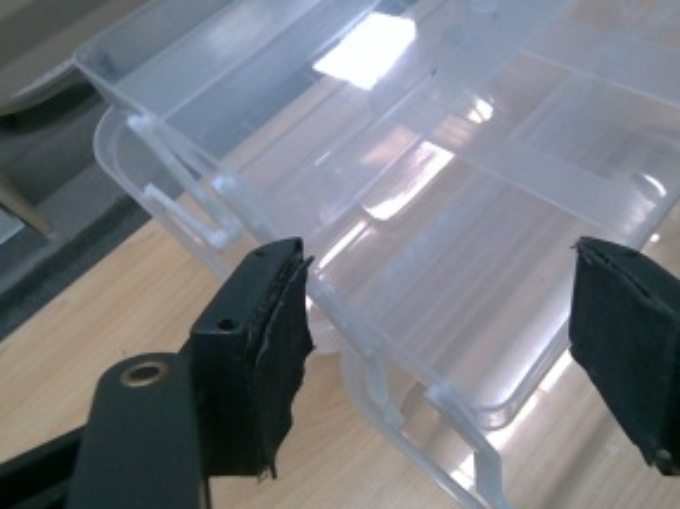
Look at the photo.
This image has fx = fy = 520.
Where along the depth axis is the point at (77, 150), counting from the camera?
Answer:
That's 158.7 centimetres.
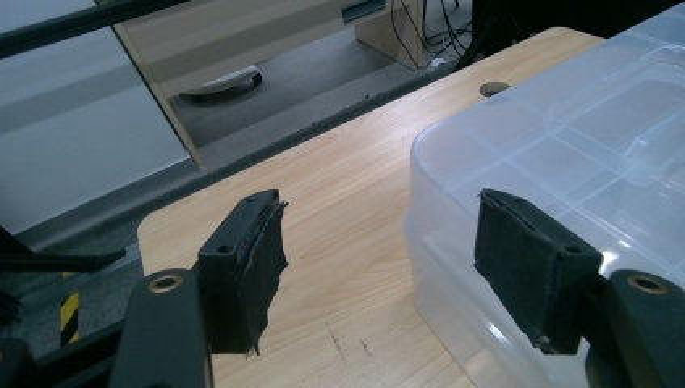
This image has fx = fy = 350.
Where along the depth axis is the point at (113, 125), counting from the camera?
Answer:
That's 122.5 centimetres.
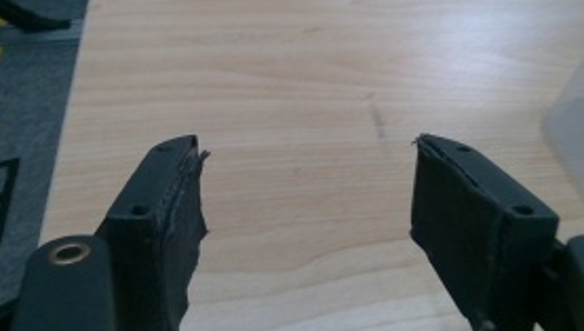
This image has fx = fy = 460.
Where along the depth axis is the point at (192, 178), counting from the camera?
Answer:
That's 9.0 centimetres.
